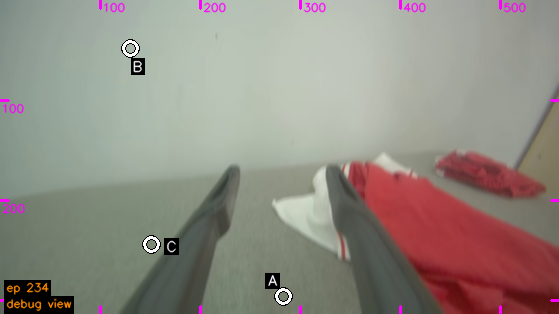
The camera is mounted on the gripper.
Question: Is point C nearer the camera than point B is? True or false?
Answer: true

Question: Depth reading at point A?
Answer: Approximately 195 millimeters.

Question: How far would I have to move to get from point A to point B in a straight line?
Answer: 501 millimeters or so.

